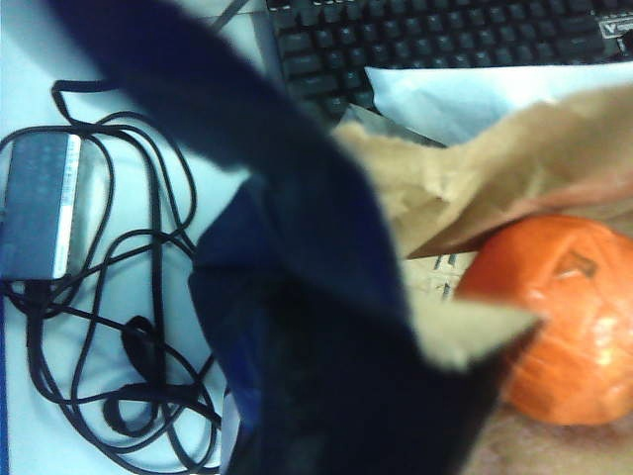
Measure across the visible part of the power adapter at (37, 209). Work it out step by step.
Actual span ≈ 10.9 cm
Endpoints: (30, 279), (45, 131)
Span in pixels = √((45 - 30)² + (279 - 131)²) = 149 px
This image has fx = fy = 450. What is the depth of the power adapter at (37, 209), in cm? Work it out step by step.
Distance from the camera = focal length × actual span / span in pixels = 450 × 10.9 / 149 = 32.9 cm
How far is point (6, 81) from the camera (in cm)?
36.7
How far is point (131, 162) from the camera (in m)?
0.36
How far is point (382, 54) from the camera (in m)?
0.38
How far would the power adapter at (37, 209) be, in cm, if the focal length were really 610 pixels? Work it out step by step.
Distance from the camera = focal length × actual span / span in pixels = 610 × 10.9 / 149 = 44.6 cm
